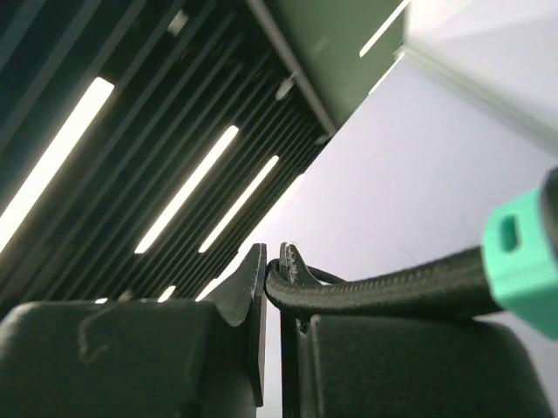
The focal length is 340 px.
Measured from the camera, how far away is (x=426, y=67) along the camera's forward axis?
76.2 centimetres

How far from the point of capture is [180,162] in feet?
6.867

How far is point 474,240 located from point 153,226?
1.997 m

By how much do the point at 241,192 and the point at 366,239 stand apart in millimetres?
1930

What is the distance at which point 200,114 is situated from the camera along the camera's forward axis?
193.5 centimetres

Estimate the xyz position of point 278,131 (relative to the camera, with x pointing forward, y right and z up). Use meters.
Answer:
(2.507, -0.013, 0.563)

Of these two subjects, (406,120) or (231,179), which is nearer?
(406,120)

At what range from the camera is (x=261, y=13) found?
1.726m

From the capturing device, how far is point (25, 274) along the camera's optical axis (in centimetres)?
183.0

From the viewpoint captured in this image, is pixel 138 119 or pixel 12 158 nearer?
pixel 12 158

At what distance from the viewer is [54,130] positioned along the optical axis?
139.0 centimetres

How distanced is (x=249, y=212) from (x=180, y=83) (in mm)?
1406

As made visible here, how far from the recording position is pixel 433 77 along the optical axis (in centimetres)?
76.6

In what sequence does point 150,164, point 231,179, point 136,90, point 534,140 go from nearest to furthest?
point 534,140 → point 136,90 → point 150,164 → point 231,179

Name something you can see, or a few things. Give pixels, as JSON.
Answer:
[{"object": "black braided cord", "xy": [392, 292]}, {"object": "green sleeve", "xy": [524, 261]}]

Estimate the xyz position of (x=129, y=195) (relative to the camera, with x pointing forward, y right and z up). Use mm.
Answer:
(2008, -891, 77)

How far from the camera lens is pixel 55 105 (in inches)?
52.31

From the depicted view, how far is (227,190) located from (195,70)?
973mm
